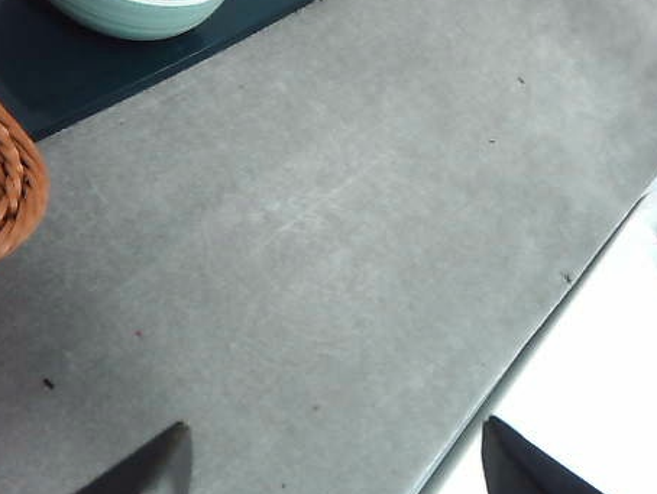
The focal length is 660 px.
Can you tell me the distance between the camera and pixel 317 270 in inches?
14.07

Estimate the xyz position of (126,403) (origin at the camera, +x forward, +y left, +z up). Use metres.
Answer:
(0.288, 0.089, -0.069)

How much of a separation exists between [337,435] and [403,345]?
2.57 inches

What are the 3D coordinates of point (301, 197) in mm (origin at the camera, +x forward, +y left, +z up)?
(373, 15, 28)

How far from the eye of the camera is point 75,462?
0.270 m

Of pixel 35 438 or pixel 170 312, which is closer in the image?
pixel 35 438

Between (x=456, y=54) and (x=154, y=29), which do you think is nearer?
(x=154, y=29)

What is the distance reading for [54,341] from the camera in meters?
0.287

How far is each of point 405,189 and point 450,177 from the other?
1.54 inches

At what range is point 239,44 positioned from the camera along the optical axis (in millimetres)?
402

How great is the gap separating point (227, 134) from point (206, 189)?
3.9cm

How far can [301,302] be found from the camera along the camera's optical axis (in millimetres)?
345

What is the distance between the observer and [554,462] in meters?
0.101

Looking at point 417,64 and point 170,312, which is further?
point 417,64

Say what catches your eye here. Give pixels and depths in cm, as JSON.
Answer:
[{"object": "bowl", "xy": [142, 12], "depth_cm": 32.4}]

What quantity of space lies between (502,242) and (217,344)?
0.204 metres

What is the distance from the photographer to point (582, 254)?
1.478 feet

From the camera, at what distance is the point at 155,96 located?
362 millimetres
